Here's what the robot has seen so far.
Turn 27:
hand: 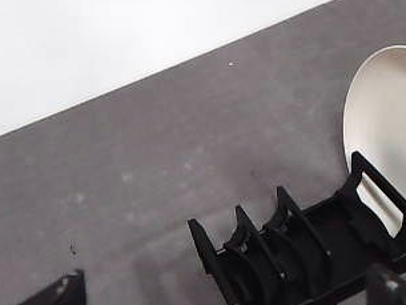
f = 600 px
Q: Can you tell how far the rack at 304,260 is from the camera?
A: 60.9cm
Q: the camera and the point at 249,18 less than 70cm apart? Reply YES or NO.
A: NO
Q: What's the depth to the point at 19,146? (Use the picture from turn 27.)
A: 89.2cm
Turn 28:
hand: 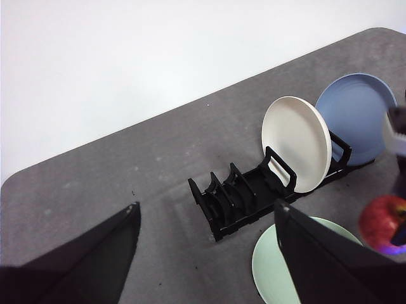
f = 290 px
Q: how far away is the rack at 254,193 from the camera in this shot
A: 56.1cm
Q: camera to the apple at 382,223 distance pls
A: 35.2cm
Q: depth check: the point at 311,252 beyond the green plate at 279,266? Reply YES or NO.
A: NO
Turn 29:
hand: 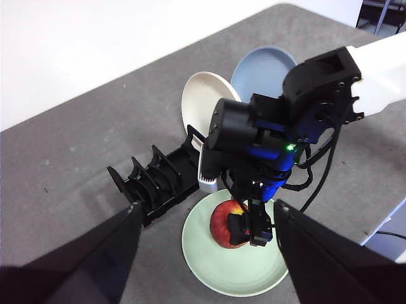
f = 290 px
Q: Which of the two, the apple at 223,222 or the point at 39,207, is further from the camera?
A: the point at 39,207
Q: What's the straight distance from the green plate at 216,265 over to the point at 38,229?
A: 36.7cm
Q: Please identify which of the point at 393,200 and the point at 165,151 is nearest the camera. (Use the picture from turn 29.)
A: the point at 393,200
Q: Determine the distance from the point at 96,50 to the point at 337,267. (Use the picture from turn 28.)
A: 80.5cm
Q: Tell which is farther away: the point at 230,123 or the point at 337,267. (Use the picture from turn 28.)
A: the point at 230,123
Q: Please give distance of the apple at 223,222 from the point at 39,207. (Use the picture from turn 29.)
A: 40.1cm
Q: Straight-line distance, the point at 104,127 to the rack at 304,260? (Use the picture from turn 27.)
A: 39.5cm
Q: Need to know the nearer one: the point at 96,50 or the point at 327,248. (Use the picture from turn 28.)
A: the point at 327,248
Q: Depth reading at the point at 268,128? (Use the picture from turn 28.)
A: 66.0cm
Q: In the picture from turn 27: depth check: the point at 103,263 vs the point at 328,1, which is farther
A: the point at 328,1
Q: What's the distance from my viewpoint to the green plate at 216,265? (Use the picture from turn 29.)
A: 50.1cm
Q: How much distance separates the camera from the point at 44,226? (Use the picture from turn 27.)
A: 76.0cm
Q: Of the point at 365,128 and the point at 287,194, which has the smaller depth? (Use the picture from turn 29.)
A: the point at 287,194
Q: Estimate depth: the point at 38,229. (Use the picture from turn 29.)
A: 58.2cm
